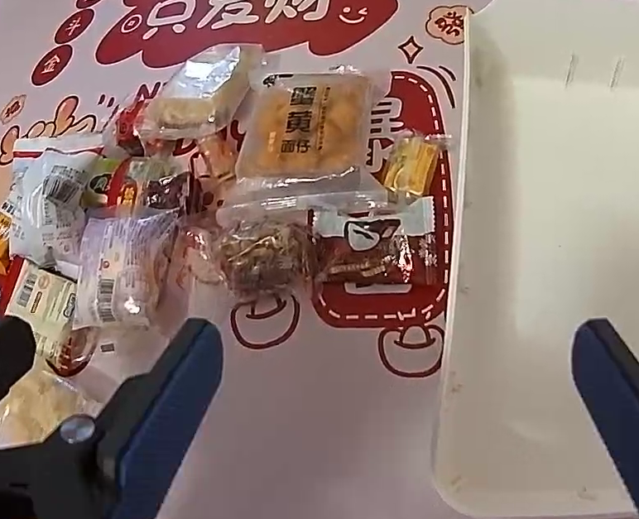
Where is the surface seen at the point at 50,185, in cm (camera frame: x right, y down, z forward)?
(-19.1, -4.5, 31.8)

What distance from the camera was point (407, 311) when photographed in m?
0.30

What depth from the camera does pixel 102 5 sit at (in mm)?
526

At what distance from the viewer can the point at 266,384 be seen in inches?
11.62

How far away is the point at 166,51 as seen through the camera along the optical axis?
1.485 ft

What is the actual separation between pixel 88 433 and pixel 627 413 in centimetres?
9.9

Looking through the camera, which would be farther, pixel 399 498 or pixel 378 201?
pixel 378 201

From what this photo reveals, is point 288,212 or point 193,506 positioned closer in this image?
point 193,506

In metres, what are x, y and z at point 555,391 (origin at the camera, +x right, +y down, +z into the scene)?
(0.128, 0.077, 0.254)

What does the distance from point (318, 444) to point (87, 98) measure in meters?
0.38

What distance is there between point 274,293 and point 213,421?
8.9cm

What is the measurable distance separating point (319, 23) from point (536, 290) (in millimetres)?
307

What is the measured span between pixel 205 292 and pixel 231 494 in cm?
13.0

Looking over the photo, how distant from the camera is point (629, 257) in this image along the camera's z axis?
27.6cm

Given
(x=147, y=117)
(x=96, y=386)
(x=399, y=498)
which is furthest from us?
(x=147, y=117)

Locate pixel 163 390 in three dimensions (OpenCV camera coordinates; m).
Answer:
(-0.031, 0.026, 0.094)

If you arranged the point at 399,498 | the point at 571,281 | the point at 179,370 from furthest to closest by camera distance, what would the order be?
the point at 571,281
the point at 399,498
the point at 179,370

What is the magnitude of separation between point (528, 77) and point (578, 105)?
0.148 ft

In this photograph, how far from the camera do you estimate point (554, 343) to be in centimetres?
26.6

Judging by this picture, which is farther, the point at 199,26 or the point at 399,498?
the point at 199,26

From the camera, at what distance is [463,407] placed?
0.26m

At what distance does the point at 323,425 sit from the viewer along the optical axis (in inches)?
10.96

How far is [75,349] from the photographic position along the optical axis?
0.32 meters
